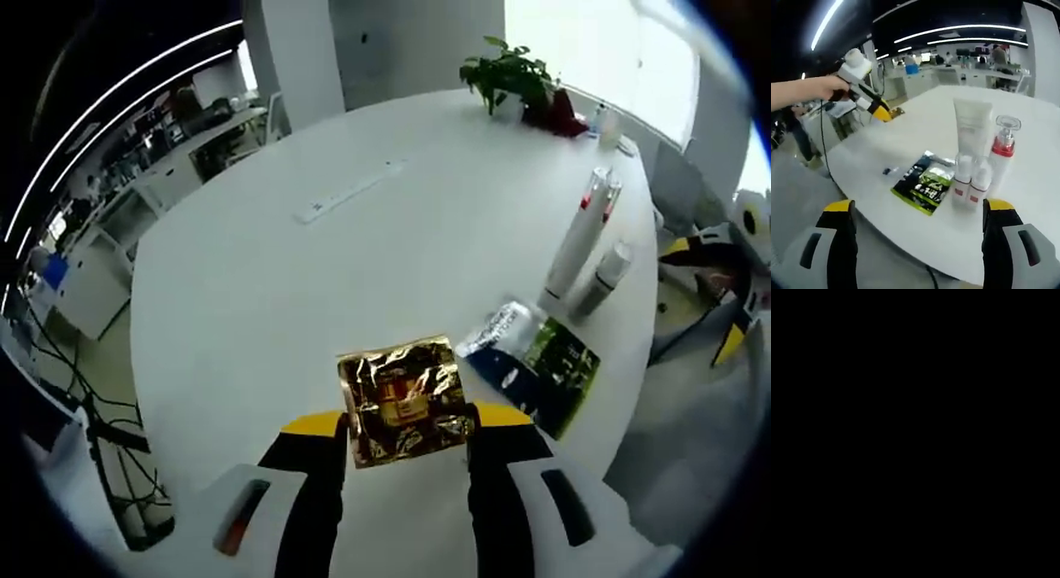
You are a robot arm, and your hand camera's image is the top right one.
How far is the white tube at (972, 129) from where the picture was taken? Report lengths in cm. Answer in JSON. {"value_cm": 18.0}
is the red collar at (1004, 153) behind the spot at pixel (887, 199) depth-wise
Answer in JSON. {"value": false}
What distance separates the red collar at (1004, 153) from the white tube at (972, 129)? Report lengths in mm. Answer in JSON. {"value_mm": 62}
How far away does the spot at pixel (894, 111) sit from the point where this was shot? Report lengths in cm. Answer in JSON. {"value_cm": 32.9}
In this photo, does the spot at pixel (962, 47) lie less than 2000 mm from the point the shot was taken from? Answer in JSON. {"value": false}
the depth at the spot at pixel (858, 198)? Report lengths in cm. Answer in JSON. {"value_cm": 28.3}
